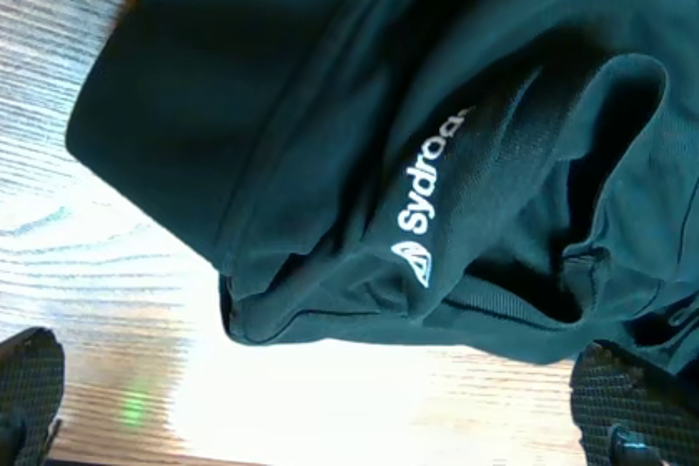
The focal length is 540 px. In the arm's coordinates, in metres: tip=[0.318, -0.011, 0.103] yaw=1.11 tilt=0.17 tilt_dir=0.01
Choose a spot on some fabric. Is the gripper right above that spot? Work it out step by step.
Fabric: pixel (465, 92)
Where the gripper would land: (299, 129)
Offset right in the picture ≈ 0.045 m
Offset up in the picture ≈ 0.015 m
Picture right, in the arm's axes = (cos(yaw), sin(yaw)) = (cos(1.11), sin(1.11)) = (0.445, 0.896)
Picture up, in the arm's axes = (-sin(yaw), cos(yaw)) = (-0.896, 0.445)
Move = offset right · picture right + offset up · picture up = 0.045 · (0.445, 0.896) + 0.015 · (-0.896, 0.445) = (0.007, 0.047) m
Goal = tip + move = (0.318, -0.011) + (0.007, 0.047) = (0.325, 0.036) m
Distance to move = √(0.007² + 0.047²) = 0.048 m
Lined up (within 0.02 m)? 0.048 ≥ 0.02, so no
